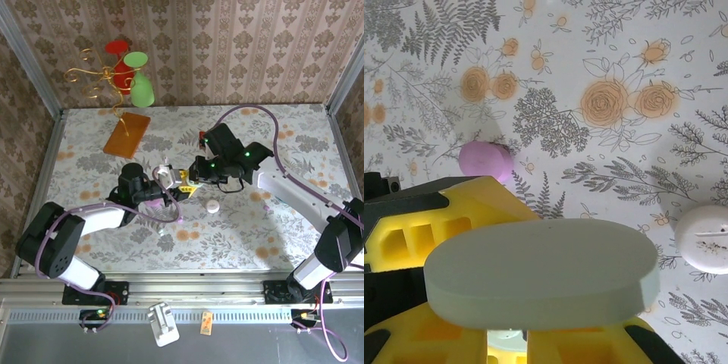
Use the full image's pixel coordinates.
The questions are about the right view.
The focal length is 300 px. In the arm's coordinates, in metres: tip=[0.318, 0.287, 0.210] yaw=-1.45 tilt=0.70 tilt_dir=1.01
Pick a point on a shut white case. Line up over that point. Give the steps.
Shut white case: at (711, 238)
Spot straight below the gripper: (627, 216)
Gap right in the image ≈ 0.060 m
Gap up in the image ≈ -0.010 m
Image right, in the arm's axes = (cos(yaw), sin(yaw)) = (cos(-1.45), sin(-1.45)) = (0.121, -0.993)
Image up, in the arm's axes = (-sin(yaw), cos(yaw)) = (0.993, 0.121)
Move = gap right × image right + gap up × image up = 0.060 × (0.121, -0.993) + (-0.010) × (0.993, 0.121) = (-0.003, -0.061) m
Target = tip + move = (0.318, 0.287) + (-0.003, -0.061) = (0.315, 0.226) m
Distance to move = √((-0.003)² + (-0.061)²) = 0.061 m
Already lined up (within 0.02 m)? 0.061 ≥ 0.02, so no
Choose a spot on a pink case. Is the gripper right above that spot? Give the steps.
Pink case: at (485, 160)
Spot straight below the gripper: (627, 216)
Gap right in the image ≈ -0.129 m
Gap up in the image ≈ 0.053 m
Image right, in the arm's axes = (cos(yaw), sin(yaw)) = (cos(-1.45), sin(-1.45)) = (0.121, -0.993)
Image up, in the arm's axes = (-sin(yaw), cos(yaw)) = (0.993, 0.121)
Move = gap right × image right + gap up × image up = -0.129 × (0.121, -0.993) + 0.053 × (0.993, 0.121) = (0.037, 0.135) m
Target = tip + move = (0.318, 0.287) + (0.037, 0.135) = (0.355, 0.422) m
Distance to move = √(0.037² + 0.135²) = 0.140 m
Lined up (within 0.02 m)? 0.140 ≥ 0.02, so no
